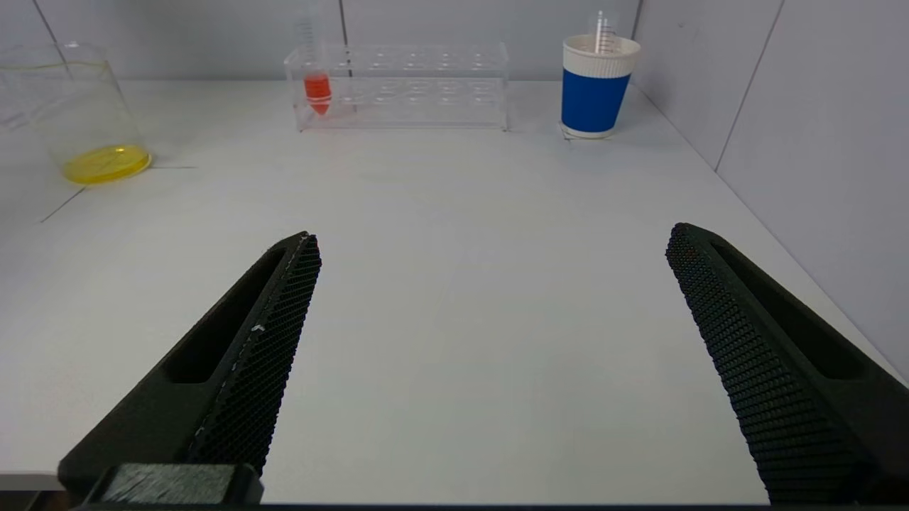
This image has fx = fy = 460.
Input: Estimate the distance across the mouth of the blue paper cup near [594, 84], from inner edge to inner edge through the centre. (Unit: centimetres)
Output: 6.8
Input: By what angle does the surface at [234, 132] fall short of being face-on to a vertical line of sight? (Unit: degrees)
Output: 0
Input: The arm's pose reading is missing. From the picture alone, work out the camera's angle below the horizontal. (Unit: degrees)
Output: 38
